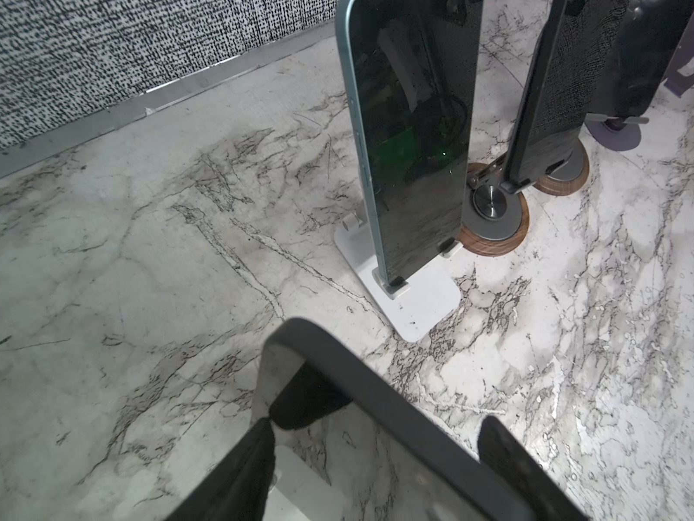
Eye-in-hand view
Starting from the current fingertip position, how should the arm move in the gripper frame to reach the phone at (407, 44) (cm)? Round it. Don't use digits.
One centimetre right; eleven centimetres up; seven centimetres forward
Does the end effector need a leftward or rightward shift to align with the white stand at (416, 306)?
Right
how far ahead of the gripper tips is the white stand at (416, 306) along its axis
Measure in cm. Round it. Don't use digits.
Fourteen centimetres
